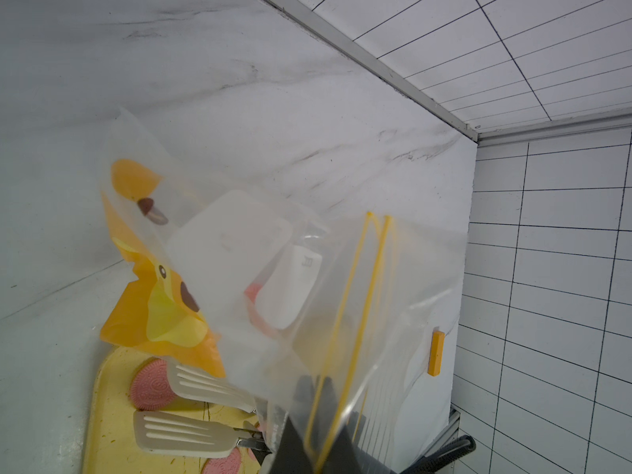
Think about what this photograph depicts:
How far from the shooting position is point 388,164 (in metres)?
0.448

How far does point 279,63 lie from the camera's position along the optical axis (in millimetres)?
296

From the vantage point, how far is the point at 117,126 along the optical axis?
0.664ft

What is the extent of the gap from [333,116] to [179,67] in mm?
191

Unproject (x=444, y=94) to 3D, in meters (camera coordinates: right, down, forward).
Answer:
(0.246, -0.255, 0.518)

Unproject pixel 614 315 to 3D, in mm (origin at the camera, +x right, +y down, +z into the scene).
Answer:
(599, 147, 544)

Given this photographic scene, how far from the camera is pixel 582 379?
0.573 meters

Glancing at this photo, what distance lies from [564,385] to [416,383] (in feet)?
1.068

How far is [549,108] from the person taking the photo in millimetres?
546

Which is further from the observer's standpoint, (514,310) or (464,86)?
(514,310)

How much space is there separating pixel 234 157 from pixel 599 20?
0.449 metres

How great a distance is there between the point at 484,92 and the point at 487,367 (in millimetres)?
623

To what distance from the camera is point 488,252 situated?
2.346 ft

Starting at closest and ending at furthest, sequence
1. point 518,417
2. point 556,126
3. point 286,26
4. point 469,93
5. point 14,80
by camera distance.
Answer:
point 14,80 < point 286,26 < point 469,93 < point 556,126 < point 518,417

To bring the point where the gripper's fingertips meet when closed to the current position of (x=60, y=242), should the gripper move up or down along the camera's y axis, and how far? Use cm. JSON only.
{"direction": "up", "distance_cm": 4.7}

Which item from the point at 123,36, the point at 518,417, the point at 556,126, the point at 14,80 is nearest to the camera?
the point at 14,80

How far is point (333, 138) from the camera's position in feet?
1.183

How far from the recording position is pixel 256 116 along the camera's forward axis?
283 mm

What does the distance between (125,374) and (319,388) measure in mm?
238

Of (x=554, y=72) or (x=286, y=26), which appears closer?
(x=286, y=26)

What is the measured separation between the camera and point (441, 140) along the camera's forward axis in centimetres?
56.3

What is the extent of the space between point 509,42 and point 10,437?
633 millimetres

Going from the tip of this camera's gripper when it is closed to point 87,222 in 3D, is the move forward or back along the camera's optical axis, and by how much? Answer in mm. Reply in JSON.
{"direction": "forward", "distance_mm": 103}

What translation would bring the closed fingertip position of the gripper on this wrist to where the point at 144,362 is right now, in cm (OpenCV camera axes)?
(-14.9, 5.3, 13.4)

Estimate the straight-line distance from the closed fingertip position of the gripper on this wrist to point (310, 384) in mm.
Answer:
36

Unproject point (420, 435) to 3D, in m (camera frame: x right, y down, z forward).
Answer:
(0.245, 0.437, 0.627)
